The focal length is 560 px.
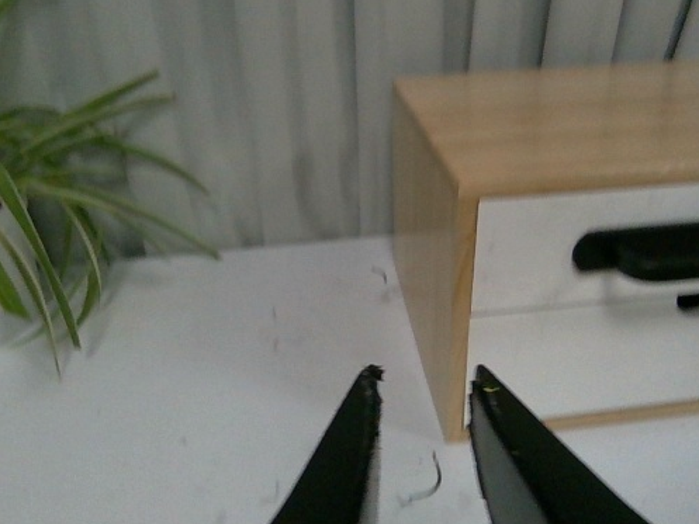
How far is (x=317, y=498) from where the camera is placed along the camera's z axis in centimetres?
6.9

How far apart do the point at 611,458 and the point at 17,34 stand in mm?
631

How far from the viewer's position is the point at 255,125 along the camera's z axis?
23.72 inches

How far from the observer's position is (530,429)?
0.264 ft

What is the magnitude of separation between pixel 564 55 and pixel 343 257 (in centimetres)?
32.5

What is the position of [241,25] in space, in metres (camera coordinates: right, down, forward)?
(-0.106, -0.232, 0.546)

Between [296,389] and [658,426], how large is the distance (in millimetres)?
286

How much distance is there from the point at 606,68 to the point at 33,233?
1.802 ft

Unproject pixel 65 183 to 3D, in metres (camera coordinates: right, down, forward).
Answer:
(-0.289, -0.080, 0.571)

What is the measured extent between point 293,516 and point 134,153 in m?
0.599

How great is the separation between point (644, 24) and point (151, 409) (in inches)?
24.04

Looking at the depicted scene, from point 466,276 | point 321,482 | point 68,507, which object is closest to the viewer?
point 321,482

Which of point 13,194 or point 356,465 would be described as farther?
point 13,194

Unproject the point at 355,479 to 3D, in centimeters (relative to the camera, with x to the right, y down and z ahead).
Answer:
(0.1, 2.8, 7.2)

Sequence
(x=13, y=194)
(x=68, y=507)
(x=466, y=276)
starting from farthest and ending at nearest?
(x=13, y=194), (x=68, y=507), (x=466, y=276)

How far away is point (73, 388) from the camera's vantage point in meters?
0.492

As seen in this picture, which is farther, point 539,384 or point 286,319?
point 286,319

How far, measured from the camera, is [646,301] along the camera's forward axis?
0.362 metres

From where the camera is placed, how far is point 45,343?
54.6 centimetres

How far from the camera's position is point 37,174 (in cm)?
53.5

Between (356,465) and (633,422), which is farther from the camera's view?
(633,422)

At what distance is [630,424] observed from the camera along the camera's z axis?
1.387 feet

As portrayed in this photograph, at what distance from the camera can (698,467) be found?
389mm
